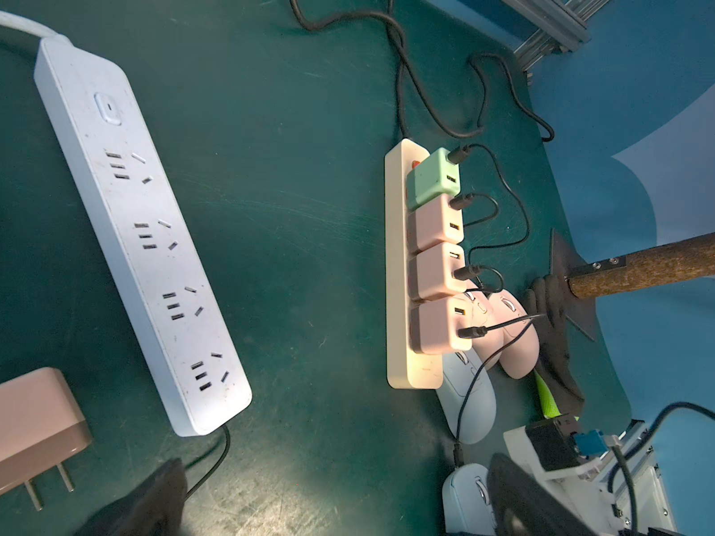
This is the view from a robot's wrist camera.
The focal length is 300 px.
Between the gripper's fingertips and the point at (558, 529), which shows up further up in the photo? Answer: the gripper's fingertips
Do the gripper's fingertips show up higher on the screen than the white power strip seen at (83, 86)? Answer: no
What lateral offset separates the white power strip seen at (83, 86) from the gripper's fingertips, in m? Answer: 0.147 m to the left
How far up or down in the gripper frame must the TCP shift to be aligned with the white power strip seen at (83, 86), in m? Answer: 0.109 m up
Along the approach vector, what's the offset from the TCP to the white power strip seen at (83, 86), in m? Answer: 0.146 m
